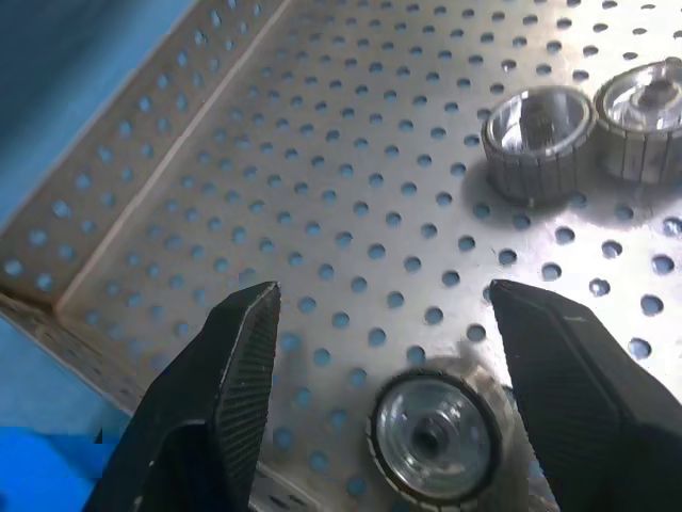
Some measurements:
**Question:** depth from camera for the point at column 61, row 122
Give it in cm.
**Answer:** 25.3 centimeters.

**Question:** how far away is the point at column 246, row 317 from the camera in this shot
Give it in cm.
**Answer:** 8.2 centimeters.

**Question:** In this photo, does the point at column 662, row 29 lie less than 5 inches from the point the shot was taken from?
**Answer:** No.

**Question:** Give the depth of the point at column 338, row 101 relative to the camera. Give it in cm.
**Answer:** 19.9 centimeters.

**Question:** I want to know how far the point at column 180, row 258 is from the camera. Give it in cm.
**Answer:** 18.3 centimeters.

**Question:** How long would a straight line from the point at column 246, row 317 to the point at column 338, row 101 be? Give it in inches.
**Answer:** 5.8 inches.

